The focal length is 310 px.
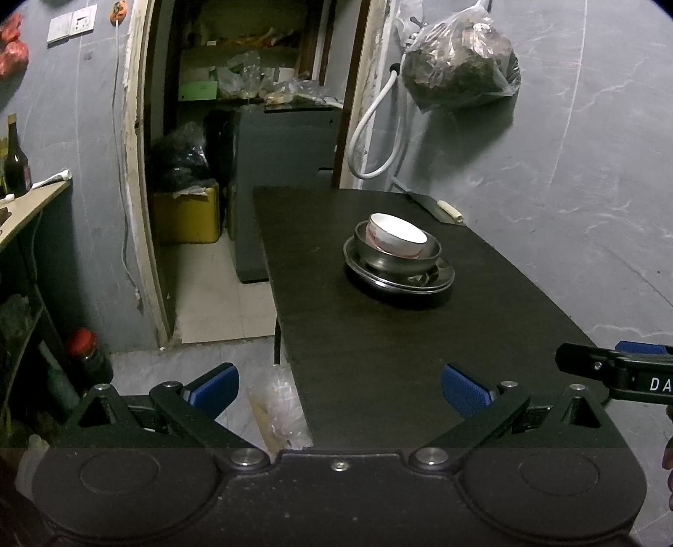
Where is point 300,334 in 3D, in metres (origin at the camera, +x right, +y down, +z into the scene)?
(-0.043, 0.049, 0.339)

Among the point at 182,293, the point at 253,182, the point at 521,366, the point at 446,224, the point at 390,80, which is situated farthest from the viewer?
the point at 182,293

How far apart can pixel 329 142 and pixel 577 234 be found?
3.693 ft

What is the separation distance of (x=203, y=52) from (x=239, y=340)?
1.82 metres

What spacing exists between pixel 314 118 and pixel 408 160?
545mm

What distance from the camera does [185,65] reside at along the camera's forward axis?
146.2 cm

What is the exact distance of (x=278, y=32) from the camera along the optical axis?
4.992 feet

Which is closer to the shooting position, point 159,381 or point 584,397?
point 584,397

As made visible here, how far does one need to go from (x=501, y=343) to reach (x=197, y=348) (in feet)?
3.89

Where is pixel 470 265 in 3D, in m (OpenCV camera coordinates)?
(0.241, -0.044, 0.547)

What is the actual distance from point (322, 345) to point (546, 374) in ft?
0.95

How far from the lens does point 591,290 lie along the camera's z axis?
1.360 feet

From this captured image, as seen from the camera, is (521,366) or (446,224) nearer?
(521,366)

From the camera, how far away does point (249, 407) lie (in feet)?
3.37

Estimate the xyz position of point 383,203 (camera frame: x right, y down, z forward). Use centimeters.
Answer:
(10.6, -21.0, 73.9)

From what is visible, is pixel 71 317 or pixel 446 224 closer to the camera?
pixel 446 224

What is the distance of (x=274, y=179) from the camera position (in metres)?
1.31

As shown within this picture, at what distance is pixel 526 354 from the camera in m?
0.36

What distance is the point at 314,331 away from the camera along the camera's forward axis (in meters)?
0.35

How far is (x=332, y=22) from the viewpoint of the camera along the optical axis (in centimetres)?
142.4

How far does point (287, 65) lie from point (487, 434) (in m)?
2.32

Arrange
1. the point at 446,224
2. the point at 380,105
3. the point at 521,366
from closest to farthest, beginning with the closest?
the point at 521,366 → the point at 446,224 → the point at 380,105

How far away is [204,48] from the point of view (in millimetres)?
1439
